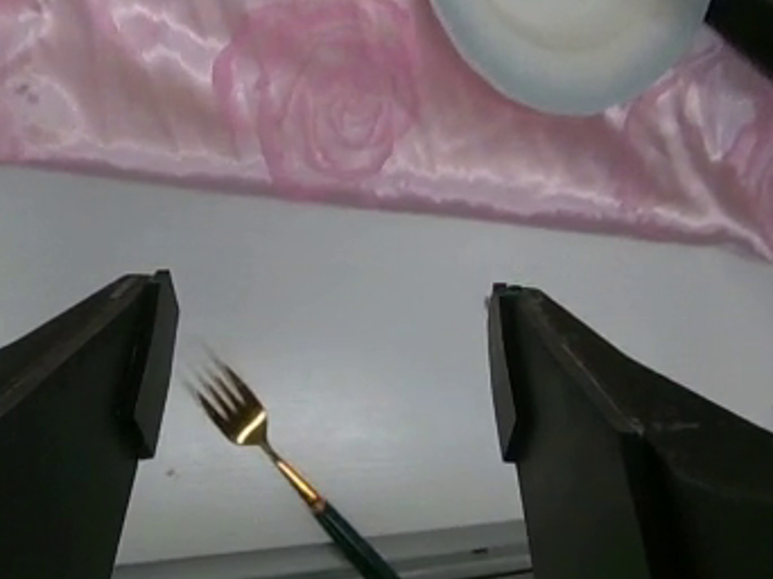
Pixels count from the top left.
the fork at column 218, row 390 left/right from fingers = 65 millimetres to the left
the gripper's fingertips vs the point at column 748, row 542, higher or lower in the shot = higher
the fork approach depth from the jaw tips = 122 millimetres
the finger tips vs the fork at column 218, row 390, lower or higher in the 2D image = higher
